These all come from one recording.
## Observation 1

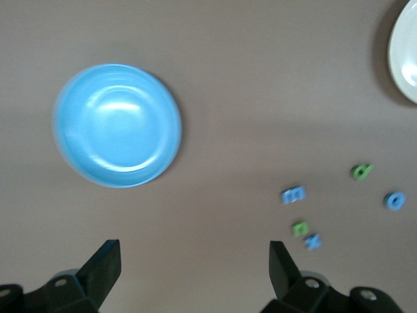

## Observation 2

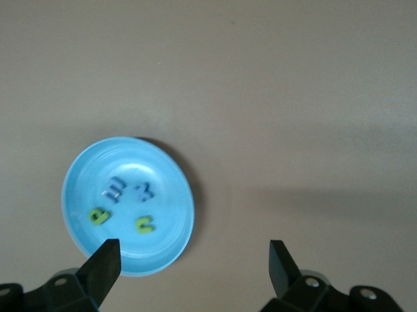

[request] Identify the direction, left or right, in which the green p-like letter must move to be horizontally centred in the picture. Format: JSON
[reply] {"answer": "right"}
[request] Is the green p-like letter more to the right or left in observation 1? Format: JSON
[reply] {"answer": "right"}
